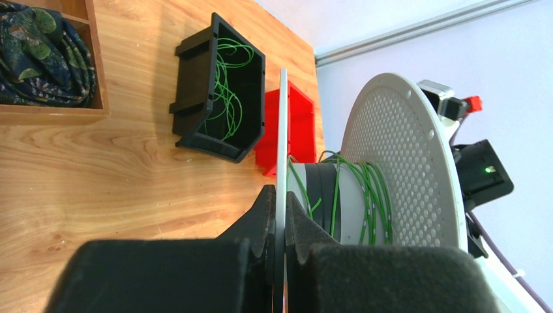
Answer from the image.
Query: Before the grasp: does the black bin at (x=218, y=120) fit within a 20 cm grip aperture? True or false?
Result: True
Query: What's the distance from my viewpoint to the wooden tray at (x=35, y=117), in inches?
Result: ~9.0 in
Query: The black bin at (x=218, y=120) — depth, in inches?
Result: ~18.1 in
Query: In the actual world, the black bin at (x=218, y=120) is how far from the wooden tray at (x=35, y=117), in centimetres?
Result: ~25.4 cm
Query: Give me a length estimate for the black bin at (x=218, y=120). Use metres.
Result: ~0.186 m
